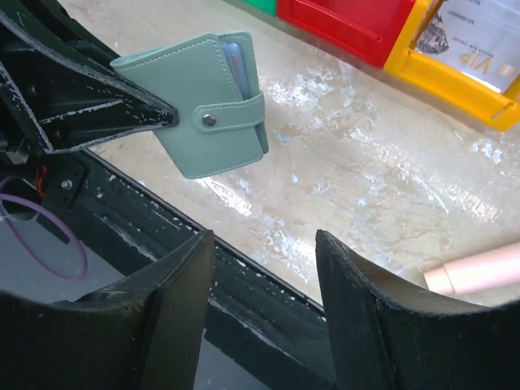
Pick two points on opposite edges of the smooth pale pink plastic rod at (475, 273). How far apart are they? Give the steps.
Actual span ≈ 3.1 cm
Edge pixels: (471, 256), (479, 290)
Apparent span = √((479 − 471)² + (290 − 256)²) = 35 px
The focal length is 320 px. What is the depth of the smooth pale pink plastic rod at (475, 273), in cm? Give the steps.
Distance from the camera = focal length × actual span ÷ apparent span = 320 × 3.1 ÷ 35 = 28.3 cm
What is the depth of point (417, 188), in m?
0.32
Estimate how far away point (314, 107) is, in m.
0.35
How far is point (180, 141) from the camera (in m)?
0.23
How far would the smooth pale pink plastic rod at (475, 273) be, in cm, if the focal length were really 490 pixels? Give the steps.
Distance from the camera = focal length × actual span ÷ apparent span = 490 × 3.1 ÷ 35 = 43.4 cm
